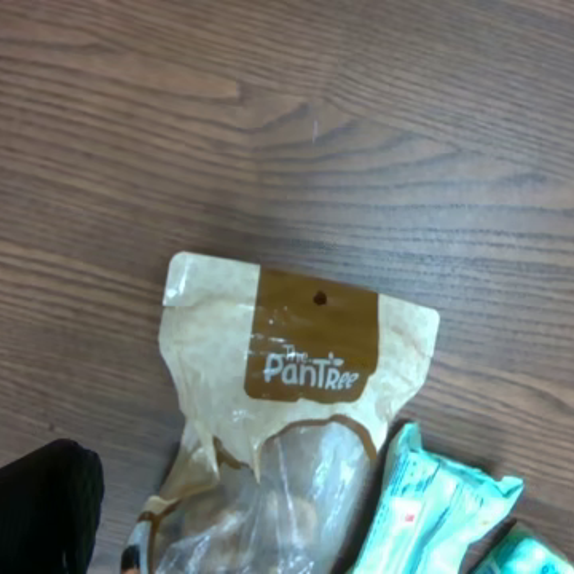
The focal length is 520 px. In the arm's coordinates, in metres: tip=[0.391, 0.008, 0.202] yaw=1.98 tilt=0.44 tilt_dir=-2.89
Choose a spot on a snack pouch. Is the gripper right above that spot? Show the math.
Snack pouch: pixel (297, 351)
Spot straight below the gripper: (313, 351)
Gap right in the picture: about -0.008 m
Gap up in the picture: about 0.000 m
Picture right, in the arm's axes = (cos(yaw), sin(yaw)) = (cos(1.98), sin(1.98)) = (-0.398, 0.917)
Picture up, in the arm's axes = (-sin(yaw), cos(yaw)) = (-0.917, -0.398)
Move = gap right * picture right + gap up * picture up = -0.008 * (-0.398, 0.917) + 0.000 * (-0.917, -0.398) = (0.003, -0.007) m
Goal = tip + move = (0.391, 0.008) + (0.003, -0.007) = (0.394, 0.001) m
Length of the move = sqrt(0.003^2 + (-0.007)^2) = 0.008 m
Lined up (within 0.02 m)? 0.008 < 0.02, so yes
